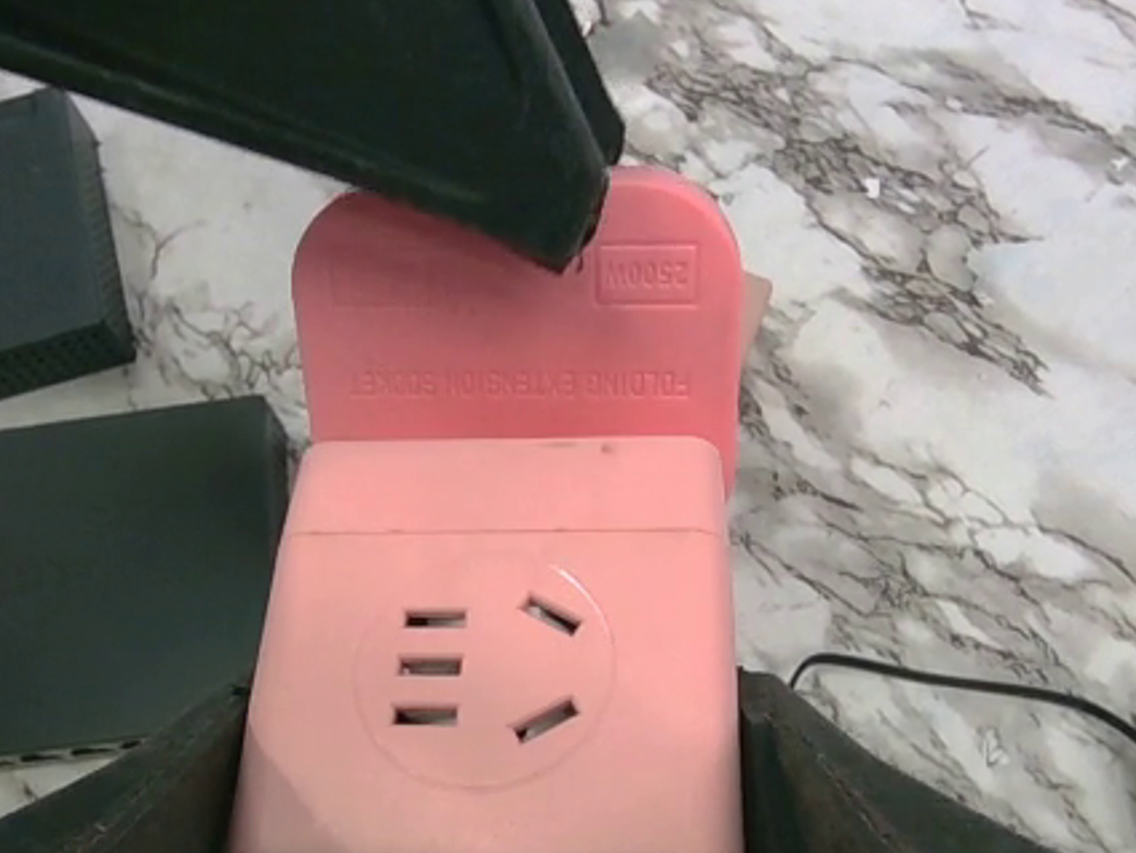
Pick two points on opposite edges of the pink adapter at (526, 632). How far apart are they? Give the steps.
True span ≈ 5.5 cm
Edge pixels: (269, 625), (734, 638)
Span in the image = √((734 − 269)² + (638 − 625)²) = 465 px
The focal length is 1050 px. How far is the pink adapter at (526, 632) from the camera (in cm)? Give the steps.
Distance = focal length × true span ÷ span in the image = 1050 × 5.5 ÷ 465 = 12.4 cm
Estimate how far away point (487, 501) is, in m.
0.133
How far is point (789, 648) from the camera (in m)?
0.310
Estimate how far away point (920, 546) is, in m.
0.319
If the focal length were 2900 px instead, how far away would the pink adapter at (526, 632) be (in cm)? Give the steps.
Distance = focal length × true span ÷ span in the image = 2900 × 5.5 ÷ 465 = 34.3 cm
